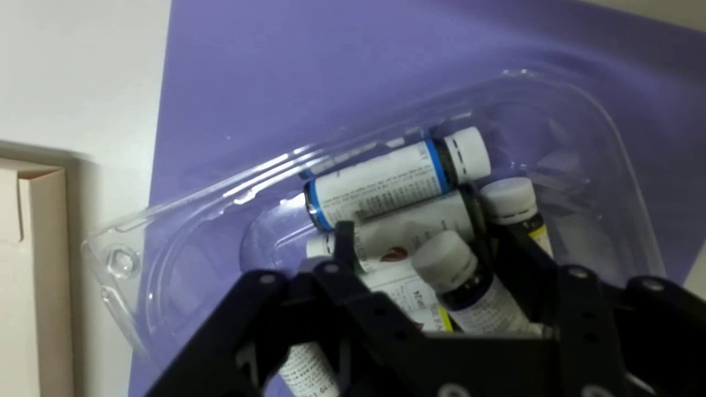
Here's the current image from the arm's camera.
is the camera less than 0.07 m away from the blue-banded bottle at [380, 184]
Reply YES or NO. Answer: NO
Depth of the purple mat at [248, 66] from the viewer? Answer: 0.184 m
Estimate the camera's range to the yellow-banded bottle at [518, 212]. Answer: 0.166 m
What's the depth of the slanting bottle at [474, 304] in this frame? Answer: 0.158 m
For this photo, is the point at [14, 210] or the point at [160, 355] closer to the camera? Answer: the point at [14, 210]
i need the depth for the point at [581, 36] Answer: 0.170 m
